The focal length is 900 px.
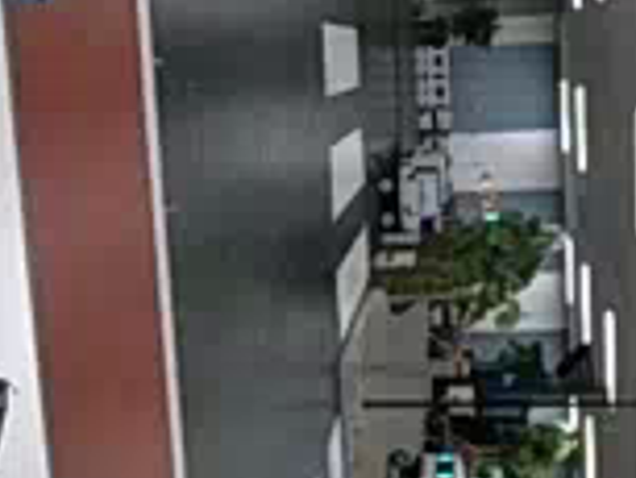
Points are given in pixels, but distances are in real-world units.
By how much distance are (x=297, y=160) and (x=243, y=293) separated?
1453 mm

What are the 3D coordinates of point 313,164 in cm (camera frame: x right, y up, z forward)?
(-2.1, 52.0, 616.8)

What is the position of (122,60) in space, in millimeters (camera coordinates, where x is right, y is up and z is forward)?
(-648, 600, 2999)

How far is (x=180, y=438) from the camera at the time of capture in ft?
11.560

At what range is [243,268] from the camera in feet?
14.303

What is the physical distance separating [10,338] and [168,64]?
3031mm

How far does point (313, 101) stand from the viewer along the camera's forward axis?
20.480ft

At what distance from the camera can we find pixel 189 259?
362.0 centimetres

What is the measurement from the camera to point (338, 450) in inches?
255.50

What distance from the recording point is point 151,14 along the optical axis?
3.277 metres

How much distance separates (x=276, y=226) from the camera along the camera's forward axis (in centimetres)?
505.1

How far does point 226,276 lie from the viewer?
4.109 meters

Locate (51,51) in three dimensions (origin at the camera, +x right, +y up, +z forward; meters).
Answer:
(-0.739, 0.524, 2.512)

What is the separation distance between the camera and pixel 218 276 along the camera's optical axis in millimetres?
4020

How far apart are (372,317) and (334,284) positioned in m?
1.536

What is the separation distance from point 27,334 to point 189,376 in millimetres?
3142
